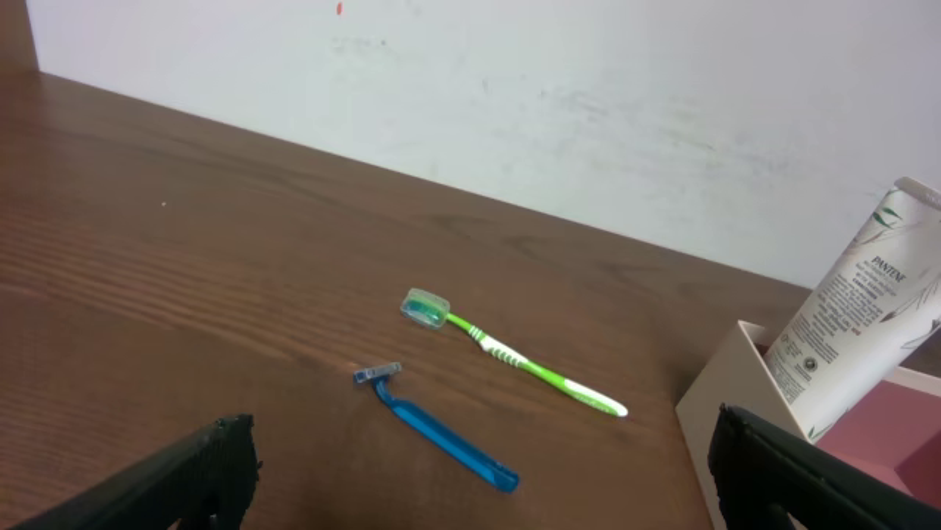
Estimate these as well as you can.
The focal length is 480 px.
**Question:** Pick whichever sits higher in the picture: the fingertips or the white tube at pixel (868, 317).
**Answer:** The white tube at pixel (868, 317)

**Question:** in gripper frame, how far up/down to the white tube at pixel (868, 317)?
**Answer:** Down: 5.4 cm

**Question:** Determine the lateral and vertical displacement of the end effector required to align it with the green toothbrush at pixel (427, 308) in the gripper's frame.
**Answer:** Left: 3.6 cm, down: 12.2 cm

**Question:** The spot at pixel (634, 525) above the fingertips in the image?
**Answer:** No

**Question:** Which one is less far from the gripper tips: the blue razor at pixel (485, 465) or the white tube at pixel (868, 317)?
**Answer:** The blue razor

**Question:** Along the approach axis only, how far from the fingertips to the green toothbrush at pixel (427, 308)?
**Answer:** 25.1 cm

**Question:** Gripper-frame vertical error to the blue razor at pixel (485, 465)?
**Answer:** Down: 15.4 cm

